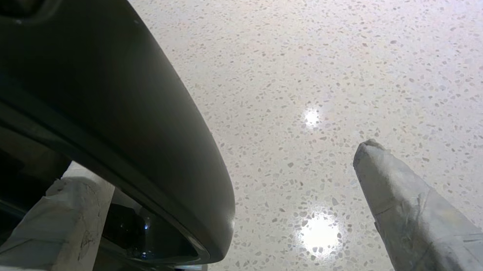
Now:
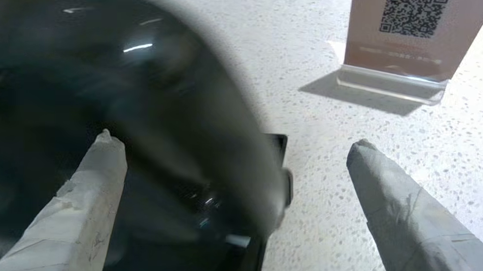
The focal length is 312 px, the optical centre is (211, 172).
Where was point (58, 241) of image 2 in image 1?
on the gripper
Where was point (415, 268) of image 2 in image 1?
on the gripper
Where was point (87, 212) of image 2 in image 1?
on the gripper
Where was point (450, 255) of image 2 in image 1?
on the gripper
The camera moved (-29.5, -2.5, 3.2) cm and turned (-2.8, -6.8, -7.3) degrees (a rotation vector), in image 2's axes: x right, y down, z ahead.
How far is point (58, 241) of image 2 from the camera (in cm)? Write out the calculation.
In image 1: it moves with the camera, so can't triangulate
Depth by eye ≈ 7.5 cm
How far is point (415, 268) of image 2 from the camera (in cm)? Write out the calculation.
In image 1: it moves with the camera, so can't triangulate
Depth by eye ≈ 7.8 cm
